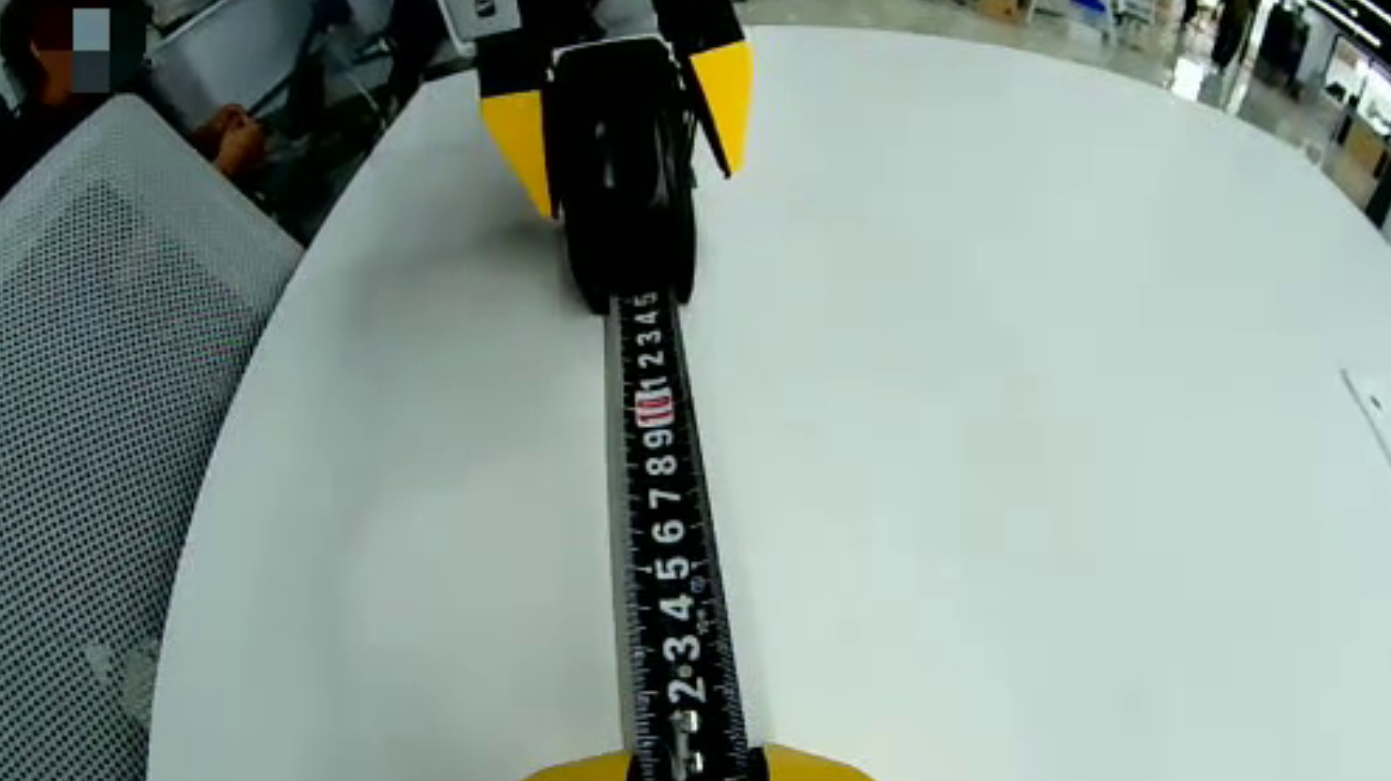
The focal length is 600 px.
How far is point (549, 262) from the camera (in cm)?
22.4
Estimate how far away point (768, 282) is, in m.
0.207
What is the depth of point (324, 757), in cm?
12.6
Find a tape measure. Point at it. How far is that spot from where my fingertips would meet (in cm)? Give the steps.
Where the fingertips would meet: at (719, 728), depth ≈ 12.5 cm
Tape measure: at (687, 729), depth ≈ 11.6 cm
Forward = object depth - fingertip depth = 11.6 - 12.5 = -0.9 cm
Right of the fingertips ≈ -0.7 cm
Down from the fingertips ≈ -0.5 cm
Straight-line distance = sqrt(forward^2 + right^2 + down^2) = sqrt((-0.9)^2 + (-0.7)^2 + (-0.5)^2) = 1.2 cm
